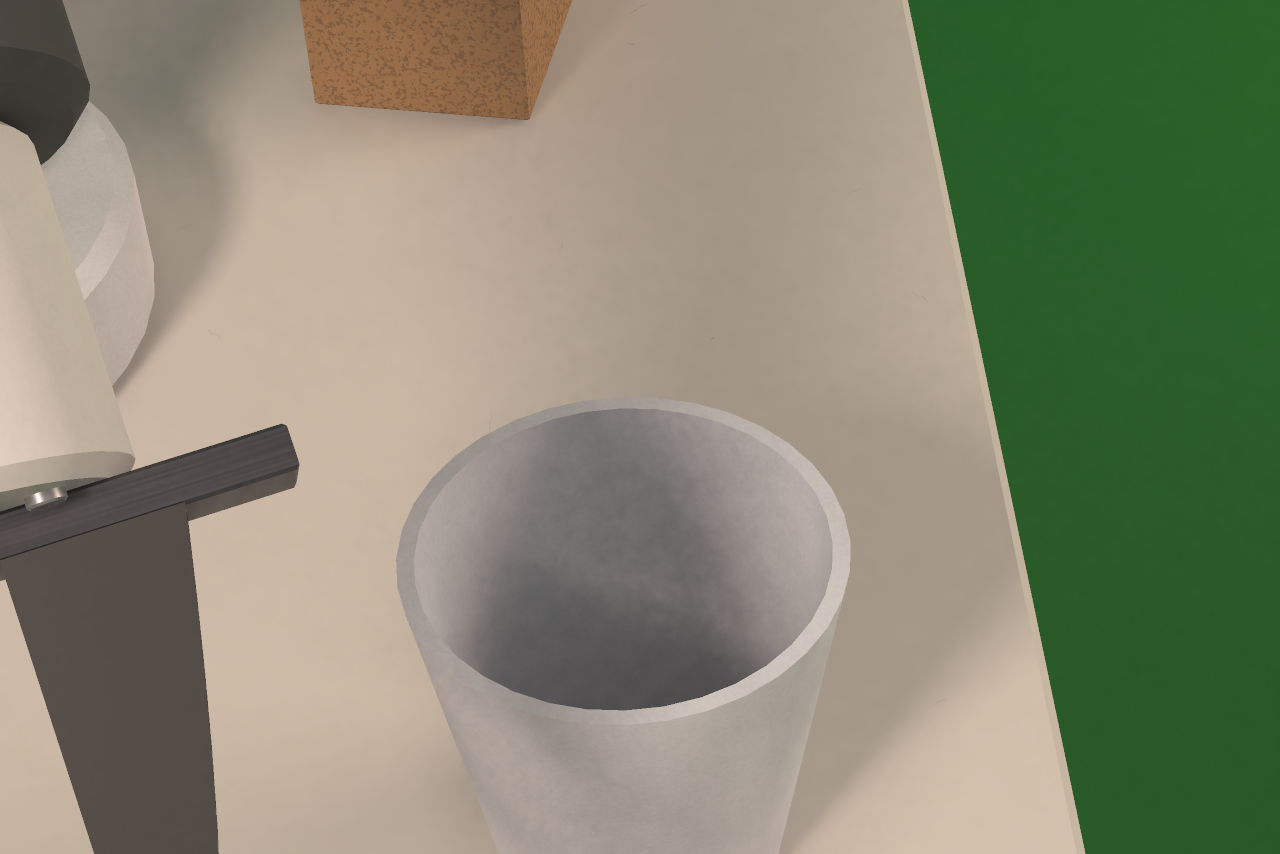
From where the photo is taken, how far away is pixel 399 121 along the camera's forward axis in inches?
25.24

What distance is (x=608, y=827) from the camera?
1.377 ft

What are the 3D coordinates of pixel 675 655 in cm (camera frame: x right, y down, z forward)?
(0.7, 4.4, 47.7)

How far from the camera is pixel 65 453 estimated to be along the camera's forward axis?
29.1 centimetres

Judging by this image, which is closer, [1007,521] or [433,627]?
[433,627]

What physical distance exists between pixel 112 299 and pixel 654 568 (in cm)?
15.9

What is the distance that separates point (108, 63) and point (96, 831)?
0.40 m

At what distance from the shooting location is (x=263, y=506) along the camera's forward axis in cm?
54.0

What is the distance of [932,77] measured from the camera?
5.626ft

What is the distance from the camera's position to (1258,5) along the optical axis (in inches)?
69.41

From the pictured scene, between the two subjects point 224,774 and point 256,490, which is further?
point 224,774

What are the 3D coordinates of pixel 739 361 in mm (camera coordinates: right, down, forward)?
(23, -15, 568)

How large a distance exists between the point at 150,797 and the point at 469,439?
259 millimetres

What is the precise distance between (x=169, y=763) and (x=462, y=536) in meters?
0.15

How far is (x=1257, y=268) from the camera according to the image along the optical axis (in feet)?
5.10

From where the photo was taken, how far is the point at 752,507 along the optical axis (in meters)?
0.45

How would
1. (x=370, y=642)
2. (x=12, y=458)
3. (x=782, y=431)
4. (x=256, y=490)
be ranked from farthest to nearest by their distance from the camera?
1. (x=782, y=431)
2. (x=370, y=642)
3. (x=256, y=490)
4. (x=12, y=458)

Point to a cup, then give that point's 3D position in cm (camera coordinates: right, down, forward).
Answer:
(627,615), at (-0.2, 3.6, 47.3)
